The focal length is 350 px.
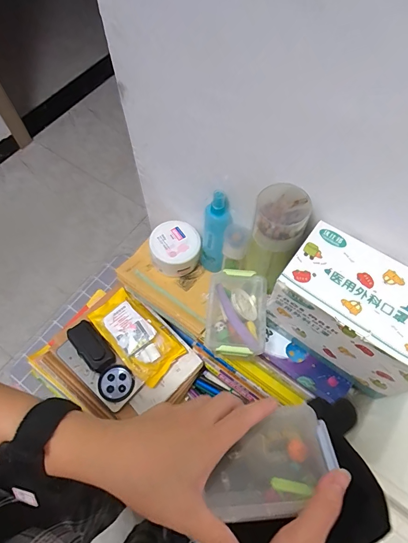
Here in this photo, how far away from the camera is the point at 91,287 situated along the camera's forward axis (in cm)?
87.4

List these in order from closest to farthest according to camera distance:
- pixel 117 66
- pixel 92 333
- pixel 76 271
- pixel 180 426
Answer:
pixel 180 426 < pixel 117 66 < pixel 92 333 < pixel 76 271

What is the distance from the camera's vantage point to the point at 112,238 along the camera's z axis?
146.4 cm

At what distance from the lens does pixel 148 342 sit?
64.8cm

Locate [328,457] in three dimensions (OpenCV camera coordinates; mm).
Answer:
(104, 156, 296)

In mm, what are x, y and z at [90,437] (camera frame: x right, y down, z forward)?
(-82, 120, 251)

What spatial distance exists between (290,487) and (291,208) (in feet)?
0.912

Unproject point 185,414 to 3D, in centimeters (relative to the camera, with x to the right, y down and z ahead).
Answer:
(-1.6, 11.9, 29.1)

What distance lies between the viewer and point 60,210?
5.070ft

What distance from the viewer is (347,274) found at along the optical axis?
1.306 ft

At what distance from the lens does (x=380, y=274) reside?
0.394 metres

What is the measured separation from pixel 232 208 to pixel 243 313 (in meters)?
0.161

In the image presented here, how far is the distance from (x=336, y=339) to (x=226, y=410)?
7.24 inches

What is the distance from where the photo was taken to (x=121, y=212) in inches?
56.73

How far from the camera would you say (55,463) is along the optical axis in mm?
243

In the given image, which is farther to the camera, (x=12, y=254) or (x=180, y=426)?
(x=12, y=254)

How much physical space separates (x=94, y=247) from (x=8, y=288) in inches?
16.05

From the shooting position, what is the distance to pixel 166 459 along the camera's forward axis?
25.6 cm

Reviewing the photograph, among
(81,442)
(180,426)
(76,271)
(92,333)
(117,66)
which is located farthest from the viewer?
(76,271)

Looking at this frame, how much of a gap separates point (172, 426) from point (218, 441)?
0.037 meters

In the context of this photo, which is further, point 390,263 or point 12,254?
point 12,254

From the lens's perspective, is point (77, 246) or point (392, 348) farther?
point (77, 246)

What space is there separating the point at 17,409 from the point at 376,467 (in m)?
0.419
